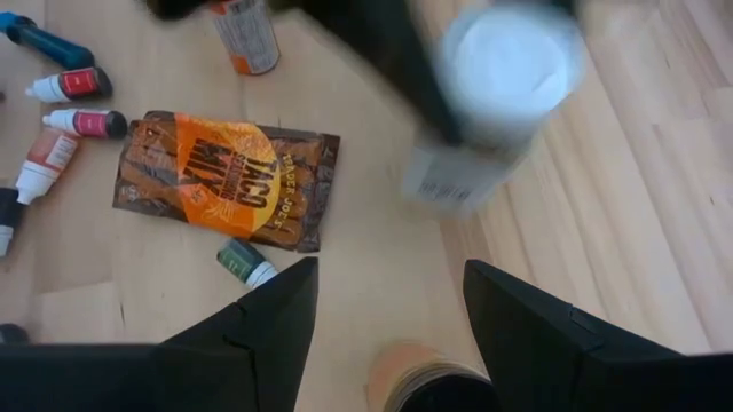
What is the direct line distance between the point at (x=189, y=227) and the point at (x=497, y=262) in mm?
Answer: 195 mm.
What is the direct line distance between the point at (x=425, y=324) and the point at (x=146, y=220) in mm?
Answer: 185 mm.
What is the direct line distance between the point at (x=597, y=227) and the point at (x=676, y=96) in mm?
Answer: 123 mm.
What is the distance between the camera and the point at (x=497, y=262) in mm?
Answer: 233 mm.
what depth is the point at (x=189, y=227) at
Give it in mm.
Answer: 233 mm.
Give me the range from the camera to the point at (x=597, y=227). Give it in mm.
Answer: 241 mm.
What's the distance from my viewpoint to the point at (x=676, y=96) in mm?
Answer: 268 mm.
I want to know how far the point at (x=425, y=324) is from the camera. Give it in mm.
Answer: 222 mm.
